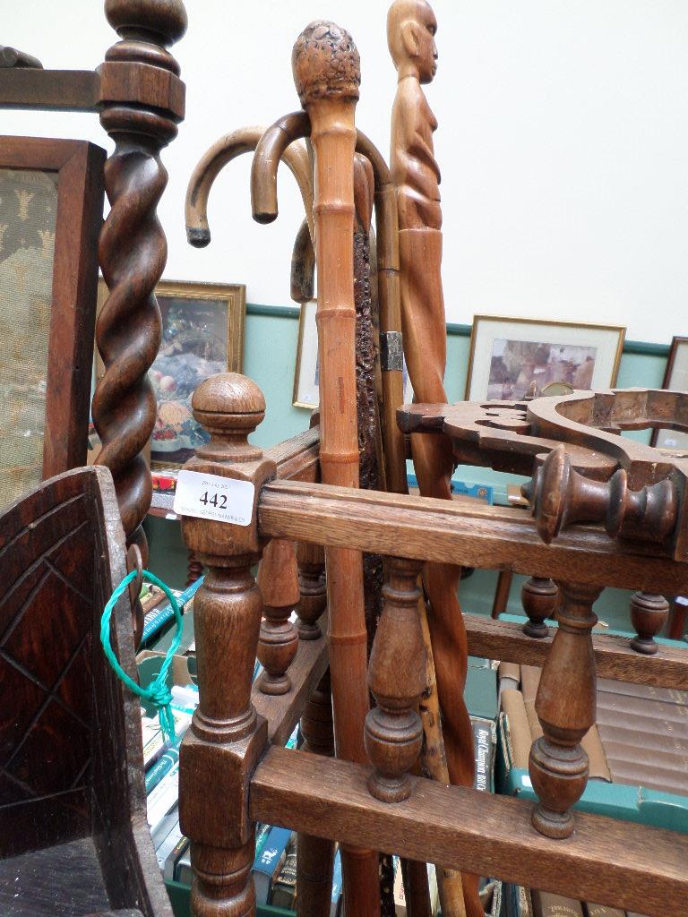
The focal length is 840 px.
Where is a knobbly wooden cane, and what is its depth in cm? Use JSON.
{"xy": [425, 353], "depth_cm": 73.7}
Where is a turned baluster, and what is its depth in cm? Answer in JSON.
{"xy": [564, 713], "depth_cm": 52.9}
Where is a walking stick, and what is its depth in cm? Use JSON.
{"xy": [219, 163], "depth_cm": 70.1}
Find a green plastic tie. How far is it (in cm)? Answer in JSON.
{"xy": [160, 680], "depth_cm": 52.4}
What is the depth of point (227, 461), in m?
0.54
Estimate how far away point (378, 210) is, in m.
0.72
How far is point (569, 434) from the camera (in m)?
0.56
